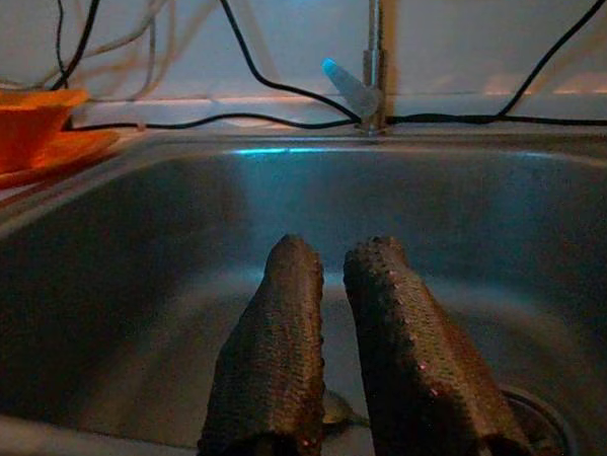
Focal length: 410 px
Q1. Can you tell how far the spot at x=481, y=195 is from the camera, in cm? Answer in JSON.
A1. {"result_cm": 40.6}

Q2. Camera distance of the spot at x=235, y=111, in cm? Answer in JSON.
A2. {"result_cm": 50.9}

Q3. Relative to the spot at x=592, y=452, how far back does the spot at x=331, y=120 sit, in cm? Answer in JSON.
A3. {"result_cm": 18.7}

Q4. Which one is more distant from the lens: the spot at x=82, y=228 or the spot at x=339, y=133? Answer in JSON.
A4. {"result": "spot at x=339, y=133"}

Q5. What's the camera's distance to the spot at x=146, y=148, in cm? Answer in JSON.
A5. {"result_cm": 43.7}

